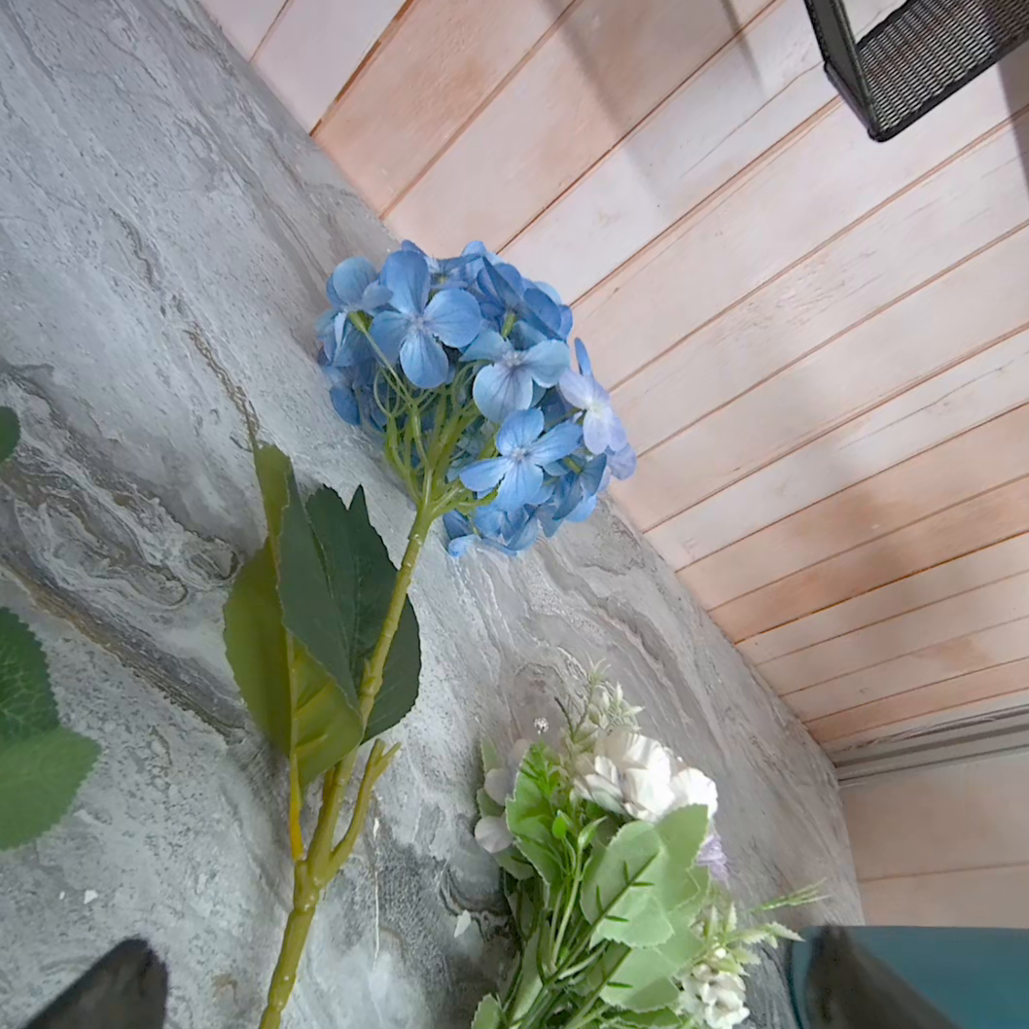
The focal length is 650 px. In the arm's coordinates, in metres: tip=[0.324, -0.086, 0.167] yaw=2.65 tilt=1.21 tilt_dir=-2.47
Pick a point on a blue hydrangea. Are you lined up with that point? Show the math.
Blue hydrangea: pixel (443, 338)
Going straight down, the gripper lands at: (68, 1011)
Gap right in the image ≈ 0.042 m
Gap up in the image ≈ 0.220 m
Image right, in the arm's axes = (cos(yaw), sin(yaw)) = (cos(2.65), sin(2.65)) = (-0.882, 0.472)
Image up, in the arm's axes = (-sin(yaw), cos(yaw)) = (-0.472, -0.882)
Move = gap right * image right + gap up * image up = 0.042 * (-0.882, 0.472) + 0.220 * (-0.472, -0.882) = (-0.141, -0.174) m
New position = tip + move = (0.324, -0.086) + (-0.141, -0.174) = (0.183, -0.260) m
Distance to move = sqrt((-0.141)^2 + (-0.174)^2) = 0.224 m
Lined up (within 0.02 m)? 0.224 >= 0.02, so no
